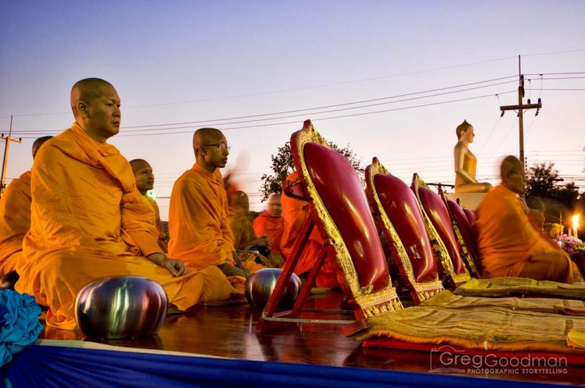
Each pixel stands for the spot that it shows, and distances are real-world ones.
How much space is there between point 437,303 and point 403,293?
216 cm

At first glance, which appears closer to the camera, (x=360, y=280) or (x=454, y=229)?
(x=360, y=280)

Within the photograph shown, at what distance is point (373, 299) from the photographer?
2303 millimetres

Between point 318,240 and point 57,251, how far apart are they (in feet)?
9.41

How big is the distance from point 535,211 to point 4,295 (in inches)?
247

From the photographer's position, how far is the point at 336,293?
5371mm

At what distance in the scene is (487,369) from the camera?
1691 millimetres

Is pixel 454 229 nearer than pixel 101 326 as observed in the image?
No

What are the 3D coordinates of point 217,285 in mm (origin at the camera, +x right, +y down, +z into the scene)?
(-638, 774, 4469)

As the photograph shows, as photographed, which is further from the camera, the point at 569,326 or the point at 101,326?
the point at 101,326

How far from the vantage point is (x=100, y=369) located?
218 centimetres

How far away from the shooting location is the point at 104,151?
3.81 metres

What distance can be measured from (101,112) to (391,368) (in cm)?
290

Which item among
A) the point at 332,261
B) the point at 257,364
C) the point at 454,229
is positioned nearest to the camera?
the point at 257,364

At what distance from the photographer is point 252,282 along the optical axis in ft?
12.7

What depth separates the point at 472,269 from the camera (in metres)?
5.45

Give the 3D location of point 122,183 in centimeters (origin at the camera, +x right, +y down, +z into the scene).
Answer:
(-124, -7, 385)

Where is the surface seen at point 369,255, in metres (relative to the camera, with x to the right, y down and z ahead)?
(0.34, 0.27, 2.33)

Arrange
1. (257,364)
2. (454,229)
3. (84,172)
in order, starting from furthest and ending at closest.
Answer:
(454,229) → (84,172) → (257,364)

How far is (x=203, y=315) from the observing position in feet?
12.5

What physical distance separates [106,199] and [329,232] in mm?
2136

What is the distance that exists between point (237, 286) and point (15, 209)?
198 centimetres

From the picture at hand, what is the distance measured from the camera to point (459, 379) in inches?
59.4
